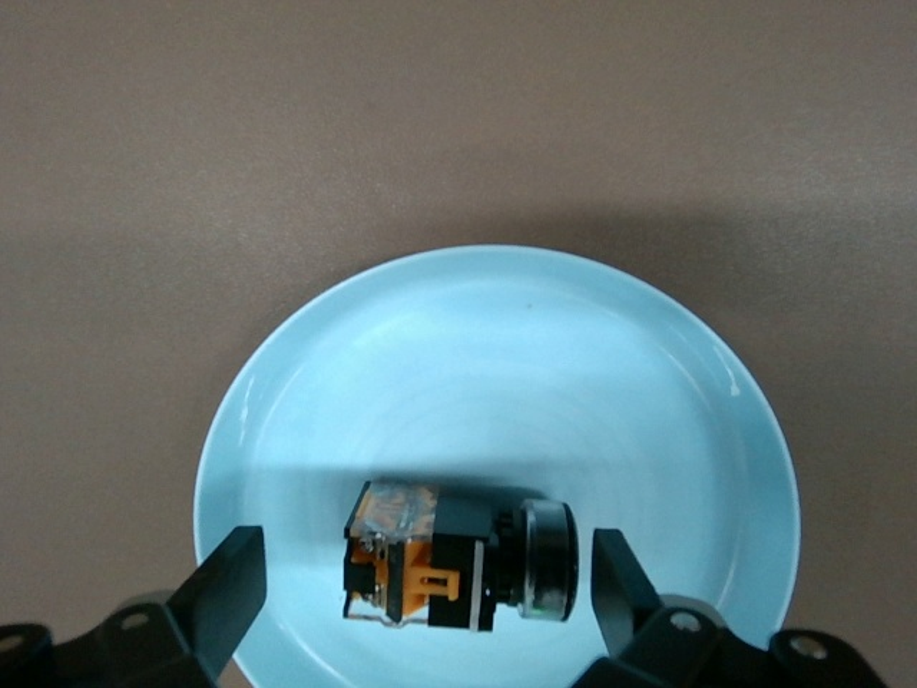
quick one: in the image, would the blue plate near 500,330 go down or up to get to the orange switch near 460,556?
Down.
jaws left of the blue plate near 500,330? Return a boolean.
True
